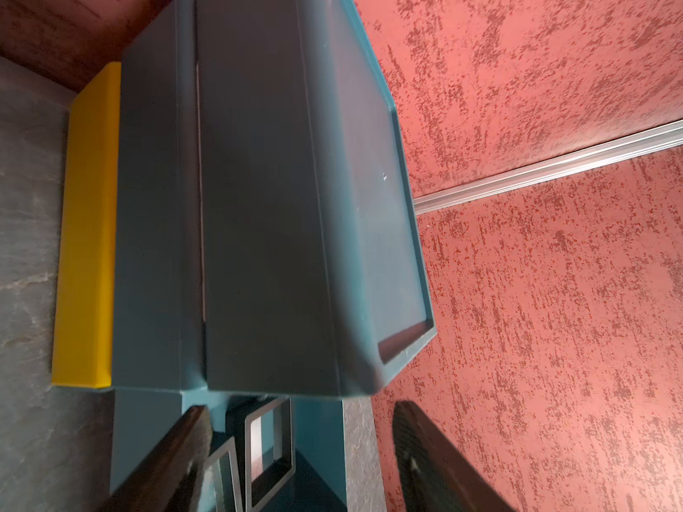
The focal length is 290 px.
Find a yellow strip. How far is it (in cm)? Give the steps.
Position in the image: (81, 352)
Edges: (81, 387), (91, 81)
Size in pixels = sqrt((91 - 81)**2 + (387 - 81)**2) = 306 px
True size ~ 19.8 cm
Depth = focal length * true size / size in pixels = 290 * 19.8 / 306 = 18.8 cm
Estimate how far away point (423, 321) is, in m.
0.22
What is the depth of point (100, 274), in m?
0.17
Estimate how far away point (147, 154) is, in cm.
16.5
